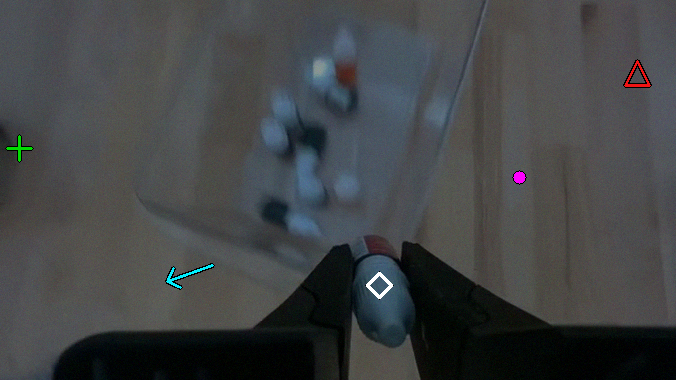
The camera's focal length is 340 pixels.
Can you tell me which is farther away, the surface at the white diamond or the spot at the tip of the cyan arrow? the spot at the tip of the cyan arrow
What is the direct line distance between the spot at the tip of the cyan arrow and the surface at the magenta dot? 299mm
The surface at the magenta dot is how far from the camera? 275mm
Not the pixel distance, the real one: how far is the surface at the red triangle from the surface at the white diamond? 337mm
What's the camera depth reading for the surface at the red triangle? 284mm
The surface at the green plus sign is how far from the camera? 306mm
